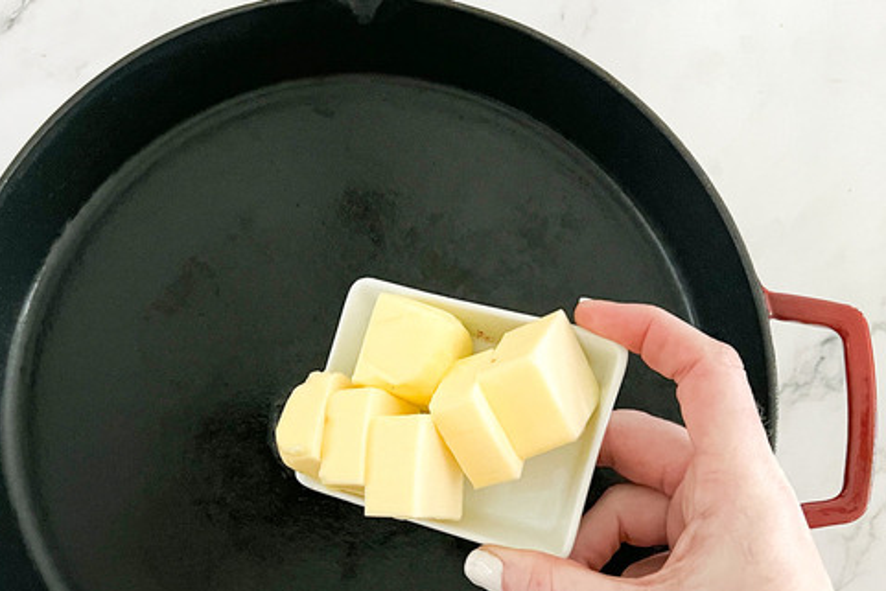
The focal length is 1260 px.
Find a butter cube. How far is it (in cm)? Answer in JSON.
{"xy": [540, 385], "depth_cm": 36.7}
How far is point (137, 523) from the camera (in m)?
0.451
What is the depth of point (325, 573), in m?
0.451
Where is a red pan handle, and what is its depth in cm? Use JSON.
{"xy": [853, 400], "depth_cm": 40.9}
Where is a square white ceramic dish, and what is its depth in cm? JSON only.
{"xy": [544, 474], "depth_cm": 40.9}
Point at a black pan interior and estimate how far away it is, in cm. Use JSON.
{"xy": [220, 369], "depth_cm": 45.1}
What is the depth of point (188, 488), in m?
0.449
